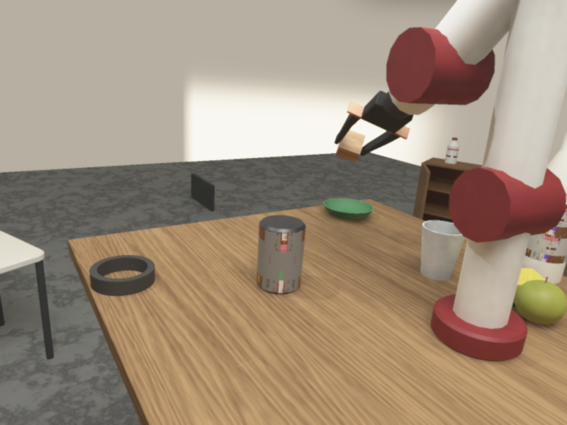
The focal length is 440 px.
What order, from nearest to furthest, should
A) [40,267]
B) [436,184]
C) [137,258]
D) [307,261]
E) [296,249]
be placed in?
1. [296,249]
2. [137,258]
3. [307,261]
4. [40,267]
5. [436,184]

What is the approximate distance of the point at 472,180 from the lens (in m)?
0.54

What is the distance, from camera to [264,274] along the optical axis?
27.19 inches

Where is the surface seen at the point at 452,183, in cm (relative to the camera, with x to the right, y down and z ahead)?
(101.2, -17.2, 264.6)

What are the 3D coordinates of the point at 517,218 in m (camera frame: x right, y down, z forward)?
(0.267, 0.007, 0.505)

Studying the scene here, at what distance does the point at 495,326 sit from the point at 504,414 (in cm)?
12.7

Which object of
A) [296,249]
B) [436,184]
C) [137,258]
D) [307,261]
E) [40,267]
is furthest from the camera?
[436,184]

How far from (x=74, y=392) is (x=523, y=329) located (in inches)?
62.10

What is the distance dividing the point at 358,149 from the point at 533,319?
40.1 centimetres

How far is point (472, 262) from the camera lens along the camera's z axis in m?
0.57

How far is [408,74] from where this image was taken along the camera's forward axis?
0.56m

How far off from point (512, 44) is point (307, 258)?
19.10 inches

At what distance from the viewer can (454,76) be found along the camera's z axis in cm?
53.6

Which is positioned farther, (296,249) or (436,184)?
(436,184)

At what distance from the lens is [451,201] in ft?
1.89

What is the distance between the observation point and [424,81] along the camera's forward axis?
0.54 meters

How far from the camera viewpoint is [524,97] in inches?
19.39

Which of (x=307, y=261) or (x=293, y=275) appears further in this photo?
(x=307, y=261)

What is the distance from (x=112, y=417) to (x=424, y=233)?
1.30 metres

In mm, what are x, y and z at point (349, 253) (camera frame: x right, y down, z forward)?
(130, 82, 870)

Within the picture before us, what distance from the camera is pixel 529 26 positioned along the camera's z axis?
0.48 m

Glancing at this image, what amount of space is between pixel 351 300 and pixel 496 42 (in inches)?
16.05

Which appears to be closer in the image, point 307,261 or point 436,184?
point 307,261
